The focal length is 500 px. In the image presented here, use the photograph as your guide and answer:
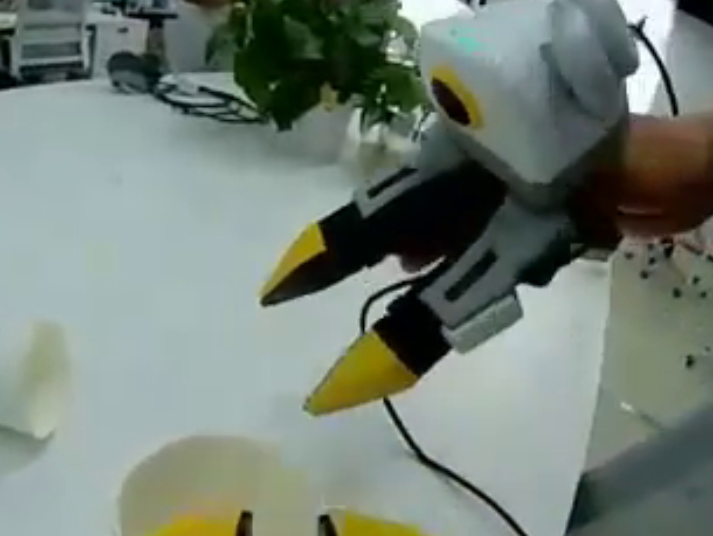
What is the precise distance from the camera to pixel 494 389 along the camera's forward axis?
0.431 metres

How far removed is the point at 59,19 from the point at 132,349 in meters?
2.975

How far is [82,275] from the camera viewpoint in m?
0.399

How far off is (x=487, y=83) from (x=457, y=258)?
0.075 meters

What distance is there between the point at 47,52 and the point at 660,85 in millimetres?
5347

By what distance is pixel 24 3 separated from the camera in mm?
2080

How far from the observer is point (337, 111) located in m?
0.822

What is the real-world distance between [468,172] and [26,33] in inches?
119.59

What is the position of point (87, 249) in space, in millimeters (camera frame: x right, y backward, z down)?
(-261, -432, -20)

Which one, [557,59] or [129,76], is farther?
[129,76]

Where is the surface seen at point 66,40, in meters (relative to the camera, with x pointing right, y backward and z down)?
(-1.709, -2.400, -1.417)

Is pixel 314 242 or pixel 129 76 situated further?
pixel 129 76

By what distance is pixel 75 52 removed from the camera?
2483 millimetres

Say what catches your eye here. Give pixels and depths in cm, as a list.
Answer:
- upright paper cup [199,495]: 15.8 cm

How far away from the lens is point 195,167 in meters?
0.686

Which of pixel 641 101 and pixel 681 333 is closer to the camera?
pixel 681 333

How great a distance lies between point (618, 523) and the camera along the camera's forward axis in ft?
1.029

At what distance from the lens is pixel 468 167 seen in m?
0.226
